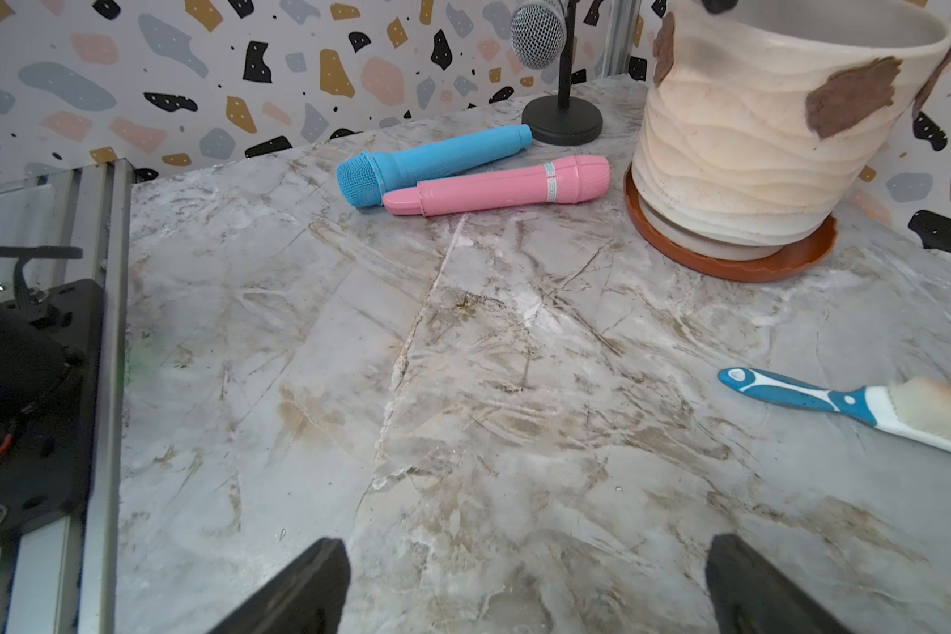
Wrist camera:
gripper centering move for the ceramic pot at column 757, row 164: right by 17.2 cm, up by 6.8 cm
gripper translation to the dried mud at column 849, row 96: right by 20.6 cm, up by 10.8 cm, forward by 22.5 cm
approach-axis distance from fingertips to the brush at column 875, row 412: 15.6 cm
the brush at column 875, row 412 lateral side vs the fingertips: right
the ceramic pot at column 757, row 164 forward distance from tips along the gripper's pointing direction: 25.6 cm
